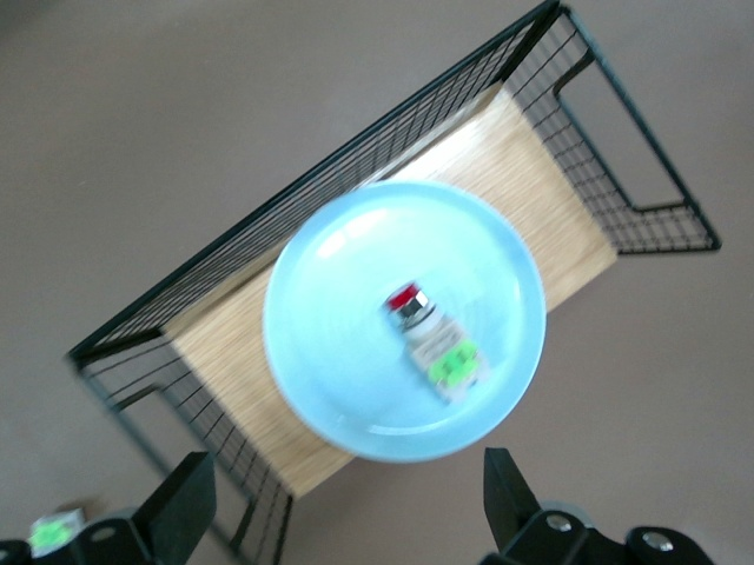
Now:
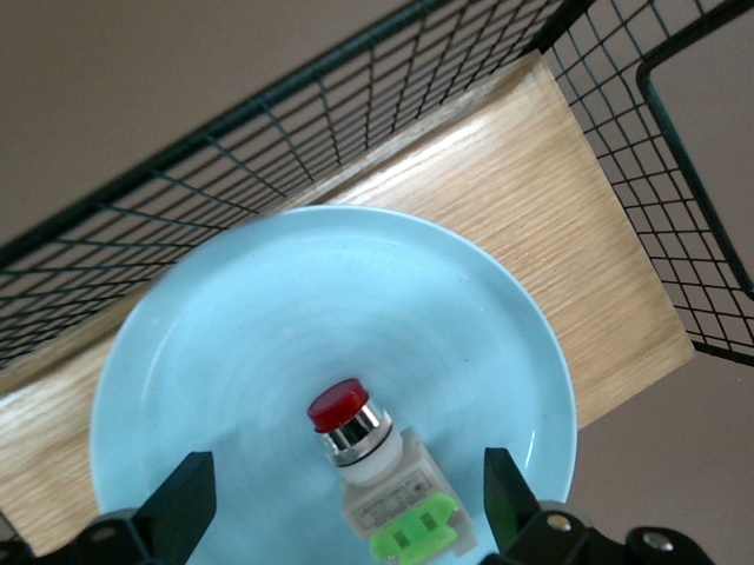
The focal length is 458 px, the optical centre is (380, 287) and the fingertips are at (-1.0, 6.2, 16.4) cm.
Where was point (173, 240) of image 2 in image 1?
[304, 208]
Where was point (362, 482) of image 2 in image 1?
[420, 337]
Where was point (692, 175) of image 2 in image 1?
[590, 143]
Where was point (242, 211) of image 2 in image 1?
[337, 190]
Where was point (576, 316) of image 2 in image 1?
[540, 238]
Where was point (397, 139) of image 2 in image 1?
[421, 141]
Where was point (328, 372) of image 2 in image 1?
[394, 282]
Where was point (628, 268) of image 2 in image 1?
[569, 207]
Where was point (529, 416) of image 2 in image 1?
[516, 301]
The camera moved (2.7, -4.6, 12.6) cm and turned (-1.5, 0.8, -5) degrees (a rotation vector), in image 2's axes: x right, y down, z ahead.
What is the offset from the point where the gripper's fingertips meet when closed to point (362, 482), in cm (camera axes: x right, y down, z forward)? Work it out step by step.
Match in image 1: (420, 337)
Lens distortion: small
Corrected for the turn = (420, 337) rotated by (1.5, -0.8, 5) degrees = (410, 328)
Parallax in y = 328 - 482 = -154 px
Pixels from centre = 328 - 287 = 41 px
Depth = (focal length × move down - pixels from centre × move ahead) / parallax = (458 × (-4.6) - 41 × 12.6) / (-154) = (-2106.8 - 516.6) / (-154) = -2623.4 / (-154) = 17.0 cm
Right of the camera = (x - centre x) × depth / focal length = (362 - 380) × 17.0 / 458 = -0.7 cm
Down from the camera = (y - centre y) × depth / focal length = (482 - 287) × 17.0 / 458 = 7.2 cm
From the fingertips = (right, down, depth) - fingertips = (-0.7, 7.2, 17.0) - (-1.0, 6.2, 16.4) = (0.3, 1.0, 0.6) cm
Between the fingers? maybe
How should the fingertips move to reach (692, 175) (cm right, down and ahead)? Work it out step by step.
Match in image 1: (590, 143)
Lens distortion: small
Corrected for the turn = (590, 143) rotated by (1.5, -0.8, 5) degrees = (596, 149)
Parallax in x = 596 - 692 = -96 px
Pixels from centre = 596 - 380 = 216 px
Depth = (focal length × move right - pixels from centre × move ahead) / parallax = (458 × 2.7 - 216 × 12.6) / (-96) = (1236.6 - 2721.6) / (-96) = -1485 / (-96) = 15.5 cm
Right of the camera = (x - centre x) × depth / focal length = (692 - 380) × 15.5 / 458 = 10.6 cm
Down from the camera = (y - centre y) × depth / focal length = (175 - 287) × 15.5 / 458 = -3.8 cm
From the fingertips = (right, down, depth) - fingertips = (10.6, -3.8, 15.5) - (-1.0, 6.2, 16.4) = (11.6, -10.0, -0.9) cm
Between the fingers? no
